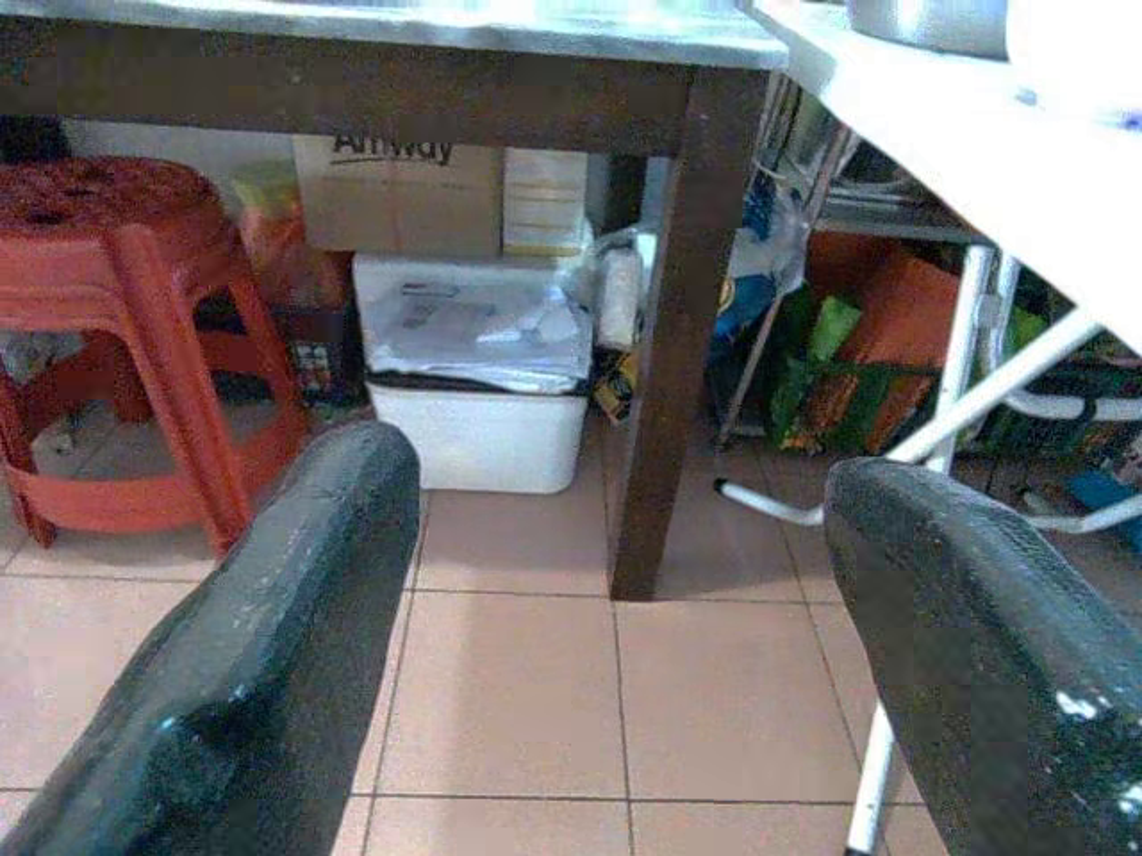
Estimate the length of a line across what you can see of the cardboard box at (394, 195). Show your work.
Real size ≈ 29.5 cm
Opposite edges: (302, 193), (500, 198)
Size in the image = √((500 - 302)² + (198 - 193)²) = 198 px
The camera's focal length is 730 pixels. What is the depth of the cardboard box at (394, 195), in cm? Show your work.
Distance = focal length · real size / size in the image = 730 · 29.5 / 198 = 108.8 cm
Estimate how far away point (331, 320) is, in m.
1.211
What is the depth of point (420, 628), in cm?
95.7
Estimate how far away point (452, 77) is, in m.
0.586
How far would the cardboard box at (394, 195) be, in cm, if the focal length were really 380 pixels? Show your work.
Distance = focal length · real size / size in the image = 380 · 29.5 / 198 = 56.6 cm
